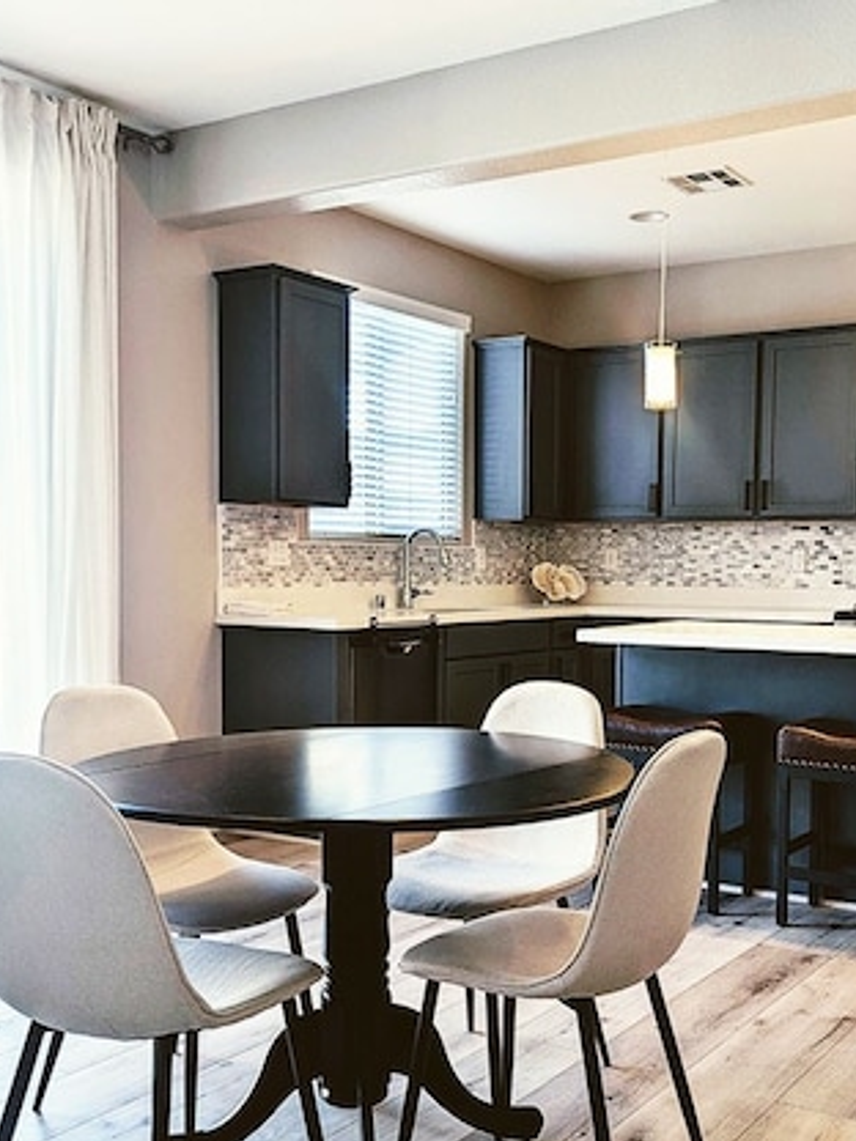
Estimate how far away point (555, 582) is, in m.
7.084
